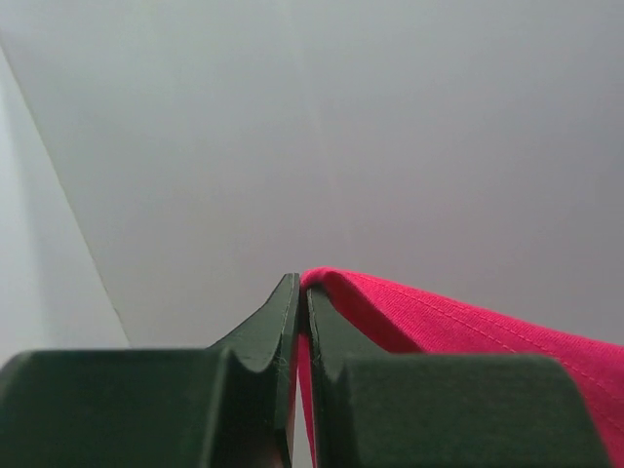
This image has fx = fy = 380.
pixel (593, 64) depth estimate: 57 centimeters
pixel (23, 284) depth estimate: 50 centimeters
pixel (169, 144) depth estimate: 58 centimeters
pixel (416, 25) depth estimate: 55 centimeters
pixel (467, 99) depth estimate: 57 centimeters
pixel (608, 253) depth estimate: 63 centimeters
